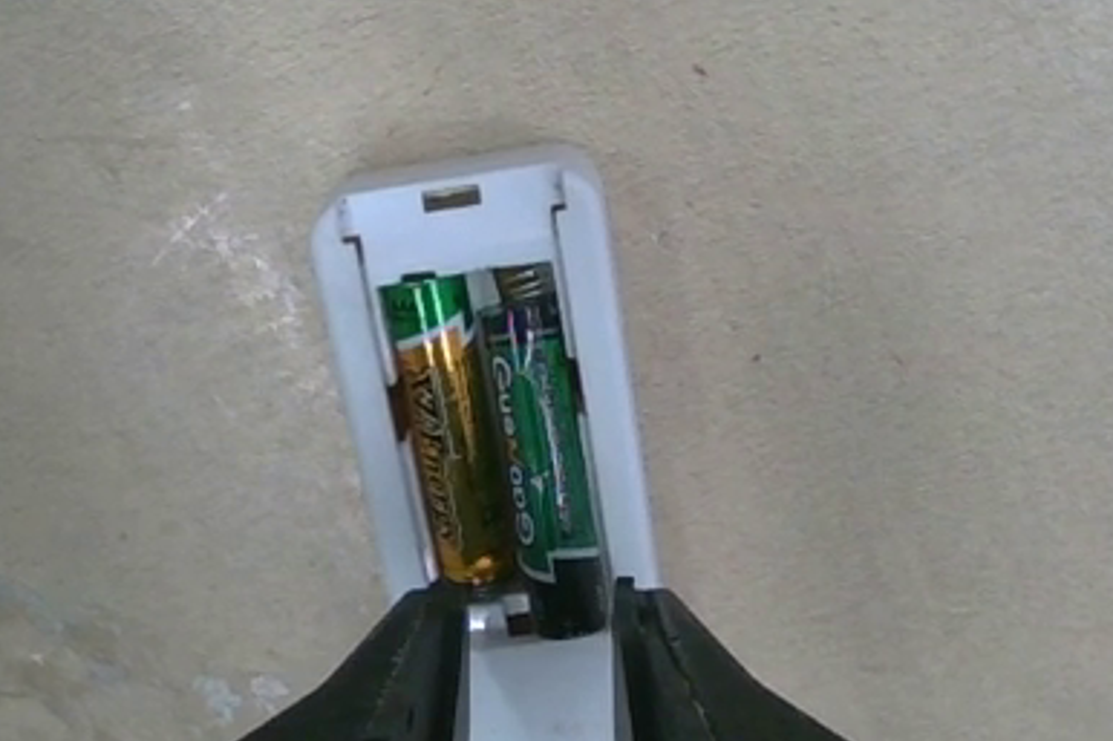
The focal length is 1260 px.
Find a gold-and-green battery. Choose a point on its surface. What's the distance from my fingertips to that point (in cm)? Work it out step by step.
Where the fingertips would meet: pixel (543, 588), depth ≈ 14.8 cm
Gold-and-green battery: pixel (431, 318), depth ≈ 15.1 cm
Forward = object depth − fingertip depth = 15.1 − 14.8 = 0.3 cm
Right of the fingertips ≈ -1.4 cm
Down from the fingertips ≈ -3.2 cm
Distance = √(forward² + right² + down²) = √(0.3² + (-1.4)² + (-3.2)²) = 3.5 cm
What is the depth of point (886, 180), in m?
0.166
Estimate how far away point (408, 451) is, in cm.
15.7
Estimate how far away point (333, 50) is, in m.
0.160
